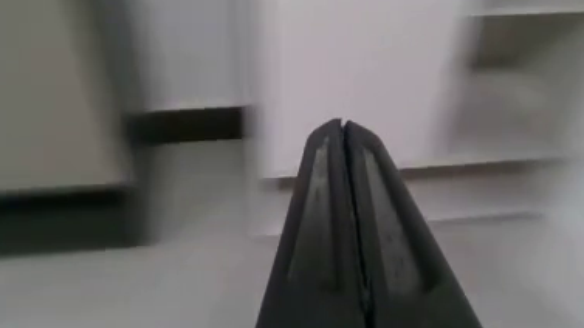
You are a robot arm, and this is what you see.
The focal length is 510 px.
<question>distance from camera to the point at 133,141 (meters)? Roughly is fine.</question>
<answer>0.65m</answer>
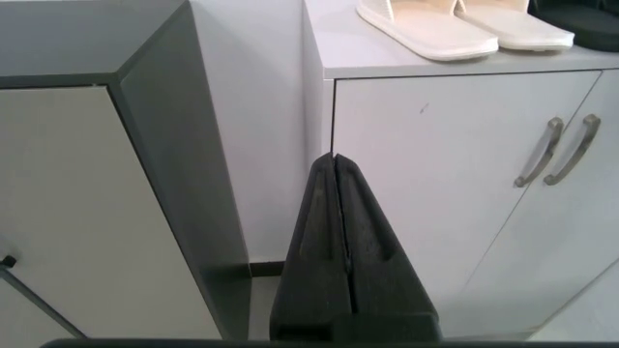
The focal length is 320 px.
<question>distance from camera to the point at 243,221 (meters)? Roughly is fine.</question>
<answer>0.74m</answer>
